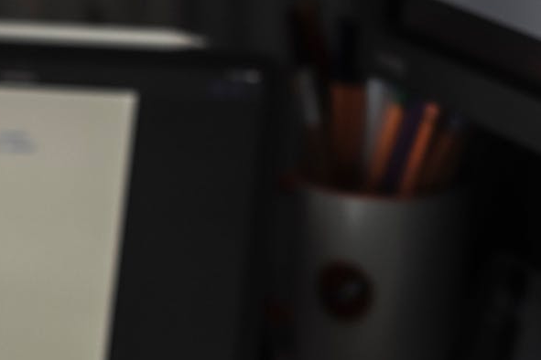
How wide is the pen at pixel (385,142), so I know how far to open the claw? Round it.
approx. 1 cm
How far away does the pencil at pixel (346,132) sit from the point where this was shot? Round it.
approx. 120 cm
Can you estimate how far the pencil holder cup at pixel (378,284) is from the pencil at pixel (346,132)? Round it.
approx. 8 cm
